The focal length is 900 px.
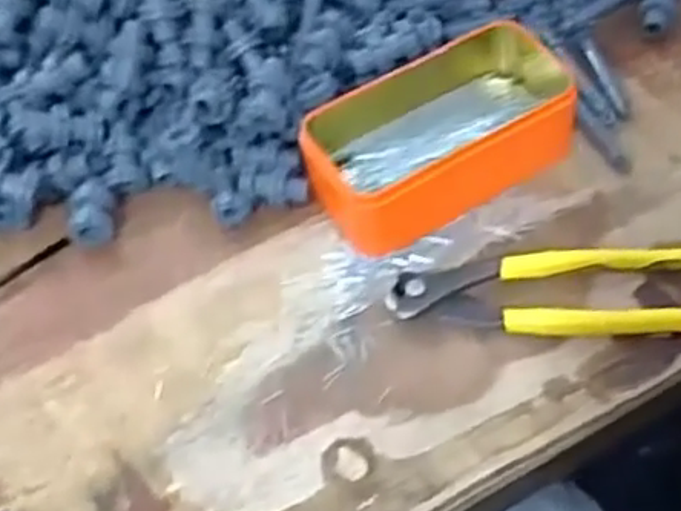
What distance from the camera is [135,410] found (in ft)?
1.47

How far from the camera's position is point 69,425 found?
1.470 ft

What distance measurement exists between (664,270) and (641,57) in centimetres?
16.1

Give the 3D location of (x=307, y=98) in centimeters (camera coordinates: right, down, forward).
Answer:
(-1.6, -8.6, 50.4)

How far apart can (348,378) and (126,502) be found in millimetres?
119

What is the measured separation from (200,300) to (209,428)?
0.08 meters

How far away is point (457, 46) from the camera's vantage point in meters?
0.51

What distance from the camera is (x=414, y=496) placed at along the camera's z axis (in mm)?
400

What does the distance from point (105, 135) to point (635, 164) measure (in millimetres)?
300

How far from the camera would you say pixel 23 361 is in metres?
0.48

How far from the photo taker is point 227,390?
446mm

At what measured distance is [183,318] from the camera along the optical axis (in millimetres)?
474

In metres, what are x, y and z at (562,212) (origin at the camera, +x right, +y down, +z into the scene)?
(0.124, -0.023, 0.487)

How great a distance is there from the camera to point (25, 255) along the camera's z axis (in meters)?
0.52

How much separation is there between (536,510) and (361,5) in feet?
1.04

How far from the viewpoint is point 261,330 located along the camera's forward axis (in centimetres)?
46.7

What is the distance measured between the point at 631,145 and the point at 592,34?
0.09m

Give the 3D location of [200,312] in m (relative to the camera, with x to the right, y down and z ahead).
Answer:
(-0.072, 0.030, 0.476)
